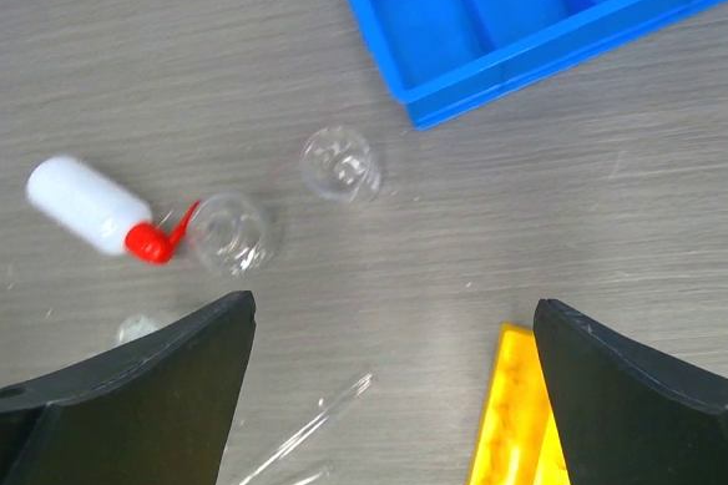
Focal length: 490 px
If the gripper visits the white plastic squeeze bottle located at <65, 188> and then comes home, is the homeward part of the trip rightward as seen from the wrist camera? yes
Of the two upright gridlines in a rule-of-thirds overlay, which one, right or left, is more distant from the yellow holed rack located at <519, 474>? left
